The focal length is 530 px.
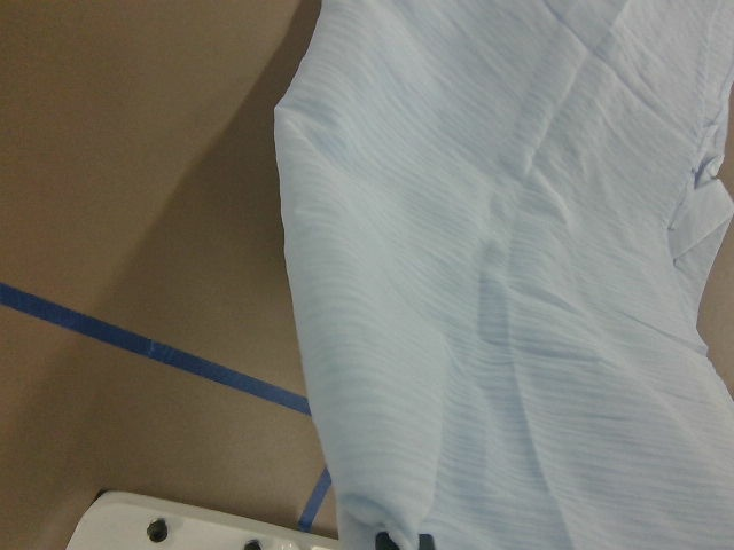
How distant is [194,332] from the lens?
11.47 inches

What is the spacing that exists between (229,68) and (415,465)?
0.696 ft

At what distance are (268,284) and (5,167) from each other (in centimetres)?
13.6

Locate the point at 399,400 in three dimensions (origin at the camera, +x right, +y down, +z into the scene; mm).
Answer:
(13, 50, 216)

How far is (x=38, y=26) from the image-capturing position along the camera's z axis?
0.237 m

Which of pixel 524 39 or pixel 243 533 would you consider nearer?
pixel 243 533

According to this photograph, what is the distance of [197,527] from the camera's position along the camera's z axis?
0.278 m

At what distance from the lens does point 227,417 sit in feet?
1.009

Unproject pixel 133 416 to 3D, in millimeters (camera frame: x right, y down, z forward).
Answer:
(-126, 74, 287)

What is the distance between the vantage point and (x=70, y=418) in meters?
0.272

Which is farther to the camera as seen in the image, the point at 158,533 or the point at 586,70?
the point at 586,70

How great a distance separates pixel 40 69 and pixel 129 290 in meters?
0.110

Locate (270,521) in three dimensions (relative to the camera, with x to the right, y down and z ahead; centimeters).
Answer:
(-5.9, 14.8, 32.3)

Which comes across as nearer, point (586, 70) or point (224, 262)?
point (224, 262)

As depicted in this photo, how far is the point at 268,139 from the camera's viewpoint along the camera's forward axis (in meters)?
0.287

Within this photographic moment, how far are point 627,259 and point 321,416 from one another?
0.303 meters

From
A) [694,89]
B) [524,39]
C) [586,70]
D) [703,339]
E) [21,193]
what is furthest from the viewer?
[703,339]

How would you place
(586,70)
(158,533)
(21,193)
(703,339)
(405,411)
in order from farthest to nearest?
(703,339) → (586,70) → (158,533) → (21,193) → (405,411)

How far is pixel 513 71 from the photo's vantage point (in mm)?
338

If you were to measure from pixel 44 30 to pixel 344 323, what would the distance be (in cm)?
19.0

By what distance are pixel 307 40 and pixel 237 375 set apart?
189 mm

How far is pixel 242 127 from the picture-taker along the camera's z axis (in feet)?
0.921

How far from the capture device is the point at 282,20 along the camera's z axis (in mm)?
279
